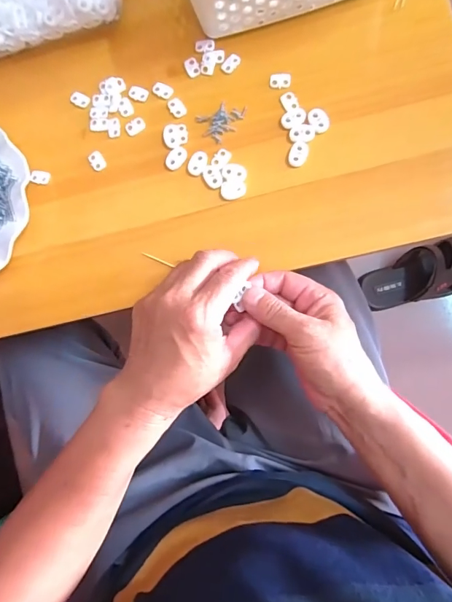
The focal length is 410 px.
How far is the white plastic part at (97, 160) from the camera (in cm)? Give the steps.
Opposite edges: (91, 153), (102, 170)
Physical size: about 2.1 cm
Apparent size = sqrt((102 - 91)^2 + (170 - 153)^2) = 20 px
Distance = focal length * physical size / apparent size = 410 * 2.1 / 20 = 43.0 cm
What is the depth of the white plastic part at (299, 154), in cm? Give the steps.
Opposite edges: (298, 141), (298, 167)
Physical size: about 2.4 cm
Apparent size = 167 - 141 = 26 px
Distance = focal length * physical size / apparent size = 410 * 2.4 / 26 = 37.8 cm
